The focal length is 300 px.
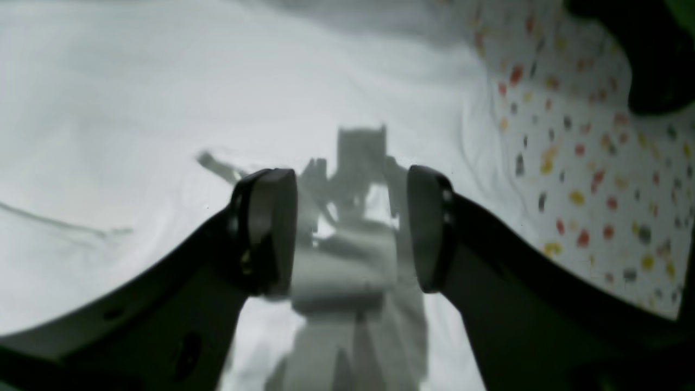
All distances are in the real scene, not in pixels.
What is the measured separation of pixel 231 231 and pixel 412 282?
0.167 m

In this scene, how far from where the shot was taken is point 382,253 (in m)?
0.220

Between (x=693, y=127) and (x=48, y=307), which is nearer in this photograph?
(x=48, y=307)

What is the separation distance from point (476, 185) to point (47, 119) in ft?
1.098

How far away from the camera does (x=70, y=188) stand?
0.693ft

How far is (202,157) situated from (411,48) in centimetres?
20.3

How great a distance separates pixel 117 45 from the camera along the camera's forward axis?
0.792 ft

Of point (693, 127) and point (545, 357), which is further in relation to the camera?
point (693, 127)

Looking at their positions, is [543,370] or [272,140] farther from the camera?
[272,140]

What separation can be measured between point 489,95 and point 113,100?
0.311 meters

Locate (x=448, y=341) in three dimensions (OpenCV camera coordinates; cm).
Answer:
(7.1, 10.2, 20.8)

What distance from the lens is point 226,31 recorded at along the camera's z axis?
256mm

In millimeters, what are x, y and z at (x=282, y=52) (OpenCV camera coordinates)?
(-57, -124, 256)

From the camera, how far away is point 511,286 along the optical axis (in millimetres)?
62

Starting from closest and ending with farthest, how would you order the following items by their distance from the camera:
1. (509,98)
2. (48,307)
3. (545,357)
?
(545,357) < (48,307) < (509,98)

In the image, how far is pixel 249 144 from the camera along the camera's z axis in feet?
0.765

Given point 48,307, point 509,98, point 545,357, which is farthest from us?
point 509,98

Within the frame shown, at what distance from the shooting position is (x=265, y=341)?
198 mm

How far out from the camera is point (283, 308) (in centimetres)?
20.4

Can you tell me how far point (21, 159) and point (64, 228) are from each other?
0.210ft

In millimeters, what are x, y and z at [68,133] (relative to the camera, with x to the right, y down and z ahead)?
(-210, -47, 220)

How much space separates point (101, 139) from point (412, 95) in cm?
24.8

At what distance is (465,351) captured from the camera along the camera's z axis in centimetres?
20.7
